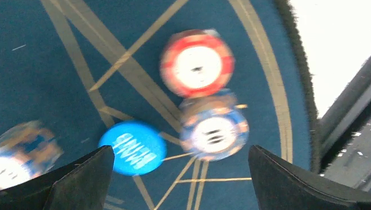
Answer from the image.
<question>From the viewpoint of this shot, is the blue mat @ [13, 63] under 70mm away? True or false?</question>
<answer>False.</answer>
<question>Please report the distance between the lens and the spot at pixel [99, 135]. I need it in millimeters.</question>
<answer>191</answer>
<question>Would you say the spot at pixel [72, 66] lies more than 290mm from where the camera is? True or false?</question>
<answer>False.</answer>
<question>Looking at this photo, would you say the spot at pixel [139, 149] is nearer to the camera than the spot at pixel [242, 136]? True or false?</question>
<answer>False.</answer>
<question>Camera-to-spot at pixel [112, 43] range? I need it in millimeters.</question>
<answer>160</answer>
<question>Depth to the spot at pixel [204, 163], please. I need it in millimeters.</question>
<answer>205</answer>
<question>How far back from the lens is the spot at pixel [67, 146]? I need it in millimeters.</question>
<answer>195</answer>
